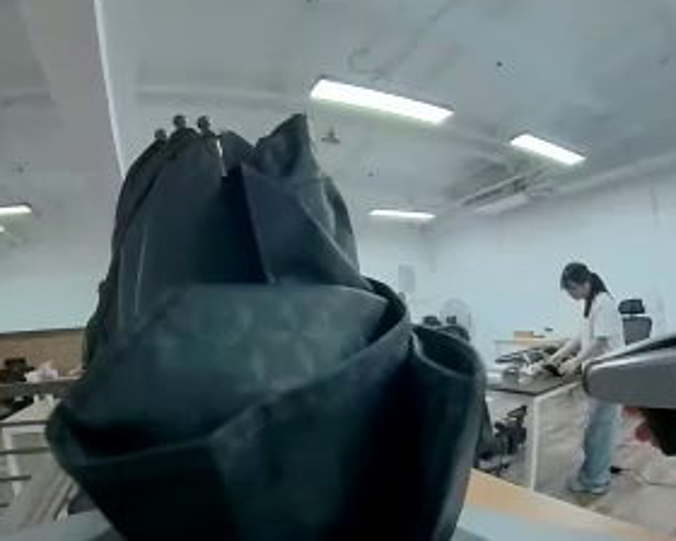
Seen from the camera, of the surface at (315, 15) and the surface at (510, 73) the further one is the surface at (510, 73).
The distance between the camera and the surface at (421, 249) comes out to 7.29 m.
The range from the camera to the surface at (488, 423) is 2.09 m.
